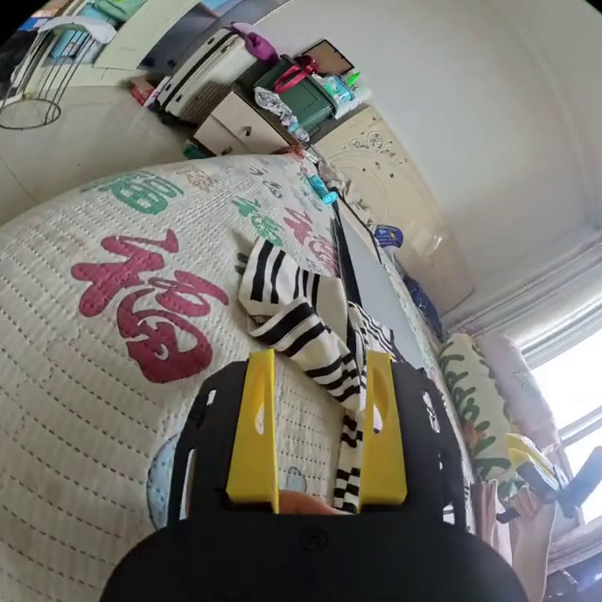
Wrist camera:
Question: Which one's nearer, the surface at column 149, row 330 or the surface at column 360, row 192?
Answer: The surface at column 149, row 330

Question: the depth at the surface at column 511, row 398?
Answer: 138 centimeters

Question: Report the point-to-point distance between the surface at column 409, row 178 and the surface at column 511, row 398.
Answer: 241 centimeters

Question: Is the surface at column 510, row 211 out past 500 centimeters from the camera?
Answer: No

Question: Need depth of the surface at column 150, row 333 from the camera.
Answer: 24 centimeters

